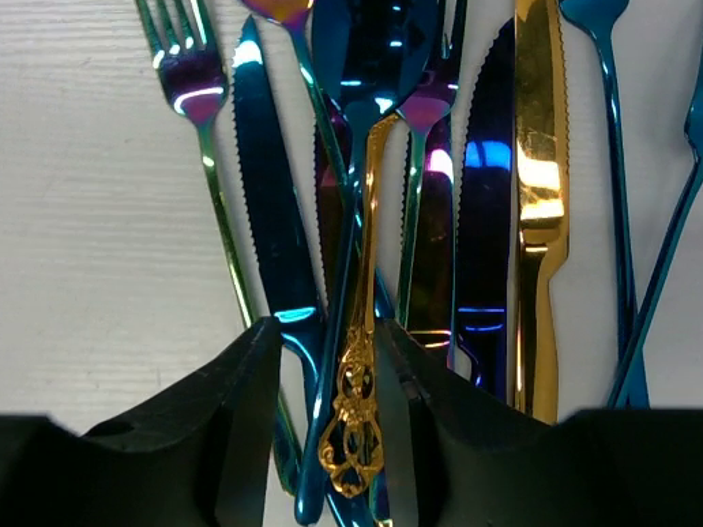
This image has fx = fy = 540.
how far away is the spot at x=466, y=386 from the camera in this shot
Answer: 9.8 centimetres.
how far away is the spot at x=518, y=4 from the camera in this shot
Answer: 17.9 centimetres.
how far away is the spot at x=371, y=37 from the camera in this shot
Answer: 16.1 centimetres.
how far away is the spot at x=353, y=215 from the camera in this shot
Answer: 19.2 centimetres.
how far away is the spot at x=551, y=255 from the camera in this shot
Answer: 19.6 centimetres.
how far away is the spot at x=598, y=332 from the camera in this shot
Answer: 20.7 centimetres.
